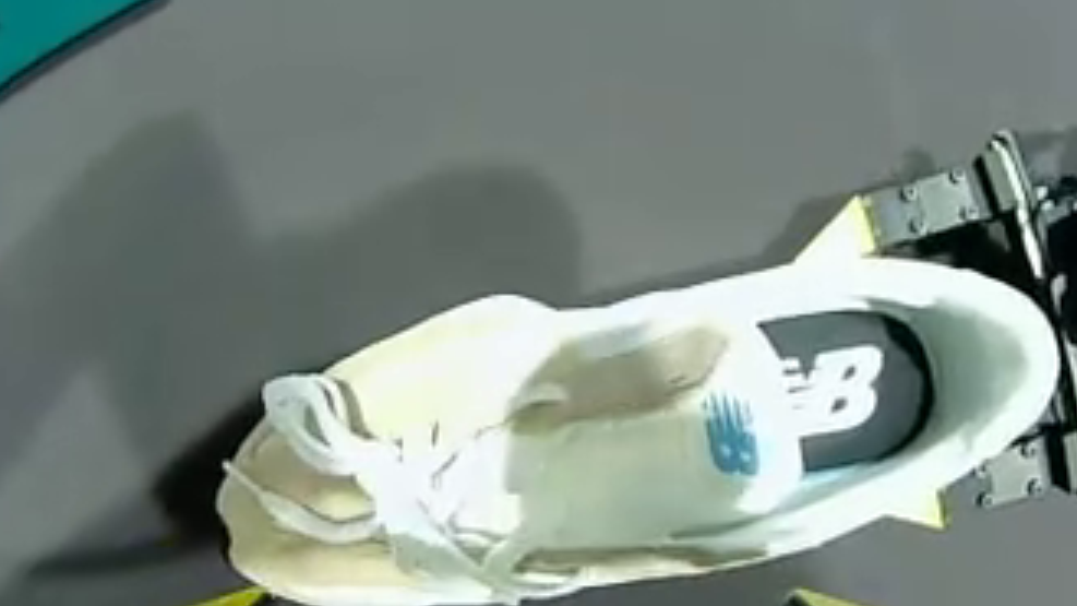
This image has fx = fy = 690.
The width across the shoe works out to 8 cm.
